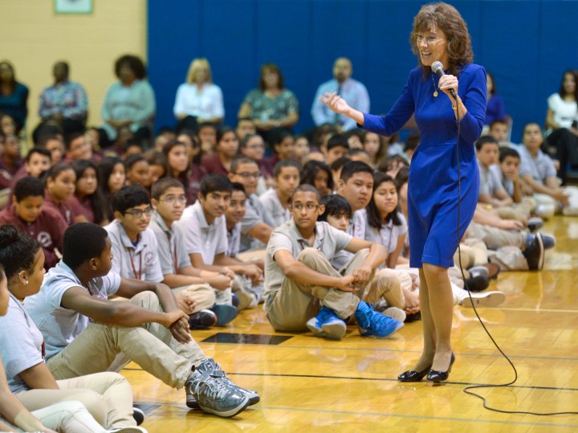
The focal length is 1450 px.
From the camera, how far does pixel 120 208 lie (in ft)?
24.0

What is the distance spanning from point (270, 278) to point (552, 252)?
4.63 m

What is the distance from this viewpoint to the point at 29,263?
15.4 ft

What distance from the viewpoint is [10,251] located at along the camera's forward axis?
4.65 m

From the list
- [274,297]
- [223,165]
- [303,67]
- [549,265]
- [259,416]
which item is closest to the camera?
[259,416]

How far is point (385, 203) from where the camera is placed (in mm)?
8456

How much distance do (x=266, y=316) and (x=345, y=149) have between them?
14.5 feet

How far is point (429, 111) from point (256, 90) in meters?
12.2

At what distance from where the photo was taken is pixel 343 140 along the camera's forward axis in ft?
41.0

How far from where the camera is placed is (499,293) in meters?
8.51

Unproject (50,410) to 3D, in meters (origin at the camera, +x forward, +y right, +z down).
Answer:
(4.33, -0.71, 0.58)

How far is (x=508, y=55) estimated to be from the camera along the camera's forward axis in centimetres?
1858

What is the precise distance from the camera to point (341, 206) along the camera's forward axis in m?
8.24

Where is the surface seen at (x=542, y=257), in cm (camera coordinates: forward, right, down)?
(1065, 186, 30)

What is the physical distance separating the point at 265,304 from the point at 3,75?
9991 millimetres

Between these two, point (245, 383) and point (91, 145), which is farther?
point (91, 145)

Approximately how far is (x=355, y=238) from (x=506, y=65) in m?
11.1

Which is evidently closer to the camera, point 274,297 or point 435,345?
point 435,345

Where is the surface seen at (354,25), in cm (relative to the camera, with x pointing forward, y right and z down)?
(1898, 86, -251)

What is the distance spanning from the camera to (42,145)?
12782 mm

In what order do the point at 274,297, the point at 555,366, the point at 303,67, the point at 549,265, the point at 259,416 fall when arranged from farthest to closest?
1. the point at 303,67
2. the point at 549,265
3. the point at 274,297
4. the point at 555,366
5. the point at 259,416

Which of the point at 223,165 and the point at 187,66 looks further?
the point at 187,66

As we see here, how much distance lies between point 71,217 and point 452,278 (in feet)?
8.35
